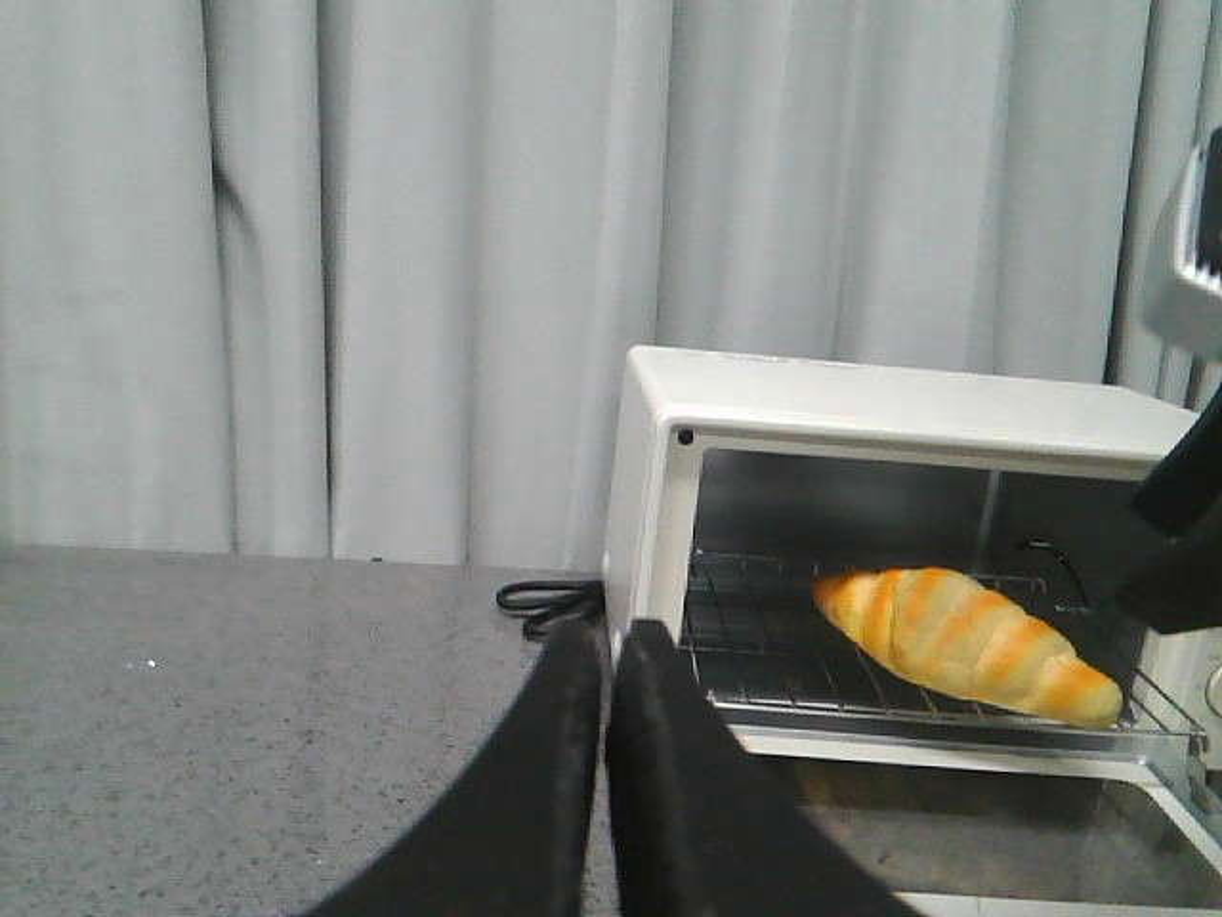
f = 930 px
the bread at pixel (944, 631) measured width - 5.6 centimetres
